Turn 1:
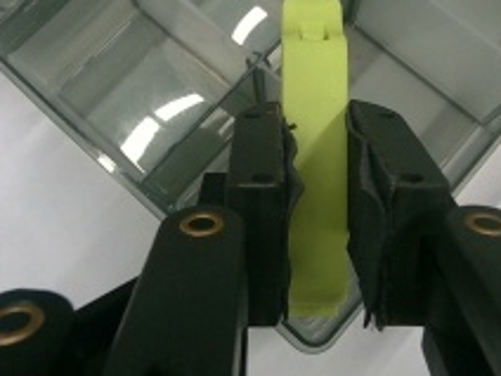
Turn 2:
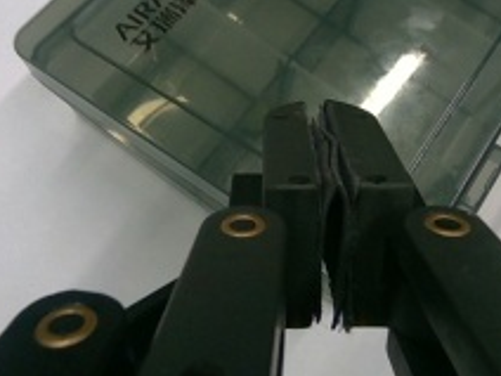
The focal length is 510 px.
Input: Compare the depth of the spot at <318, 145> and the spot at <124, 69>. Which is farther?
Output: The spot at <124, 69> is more distant.
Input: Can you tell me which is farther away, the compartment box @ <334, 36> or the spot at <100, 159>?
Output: That would be the spot at <100, 159>.
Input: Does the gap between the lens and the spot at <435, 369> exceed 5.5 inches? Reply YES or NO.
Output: NO
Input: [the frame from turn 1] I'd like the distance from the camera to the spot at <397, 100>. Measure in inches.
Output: I'd say 7.2 inches.
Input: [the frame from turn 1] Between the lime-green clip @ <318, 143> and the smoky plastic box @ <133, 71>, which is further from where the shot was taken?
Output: I think the smoky plastic box.
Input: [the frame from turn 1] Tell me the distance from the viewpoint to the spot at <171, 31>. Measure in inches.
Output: It's 7.5 inches away.
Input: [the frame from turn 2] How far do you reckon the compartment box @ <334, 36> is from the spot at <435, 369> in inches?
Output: Looks like 4.8 inches.
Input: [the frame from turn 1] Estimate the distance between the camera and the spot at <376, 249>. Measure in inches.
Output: 3.1 inches or so.
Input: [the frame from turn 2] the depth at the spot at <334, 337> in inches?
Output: About 7.0 inches from the camera.
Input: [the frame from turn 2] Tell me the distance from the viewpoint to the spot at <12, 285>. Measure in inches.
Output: The depth is 7.1 inches.
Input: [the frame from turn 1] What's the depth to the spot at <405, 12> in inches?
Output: Somewhere near 6.2 inches.
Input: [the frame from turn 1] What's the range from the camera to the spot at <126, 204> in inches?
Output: 7.2 inches, roughly.
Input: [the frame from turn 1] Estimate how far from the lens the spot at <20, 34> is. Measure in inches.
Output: 6.1 inches or so.
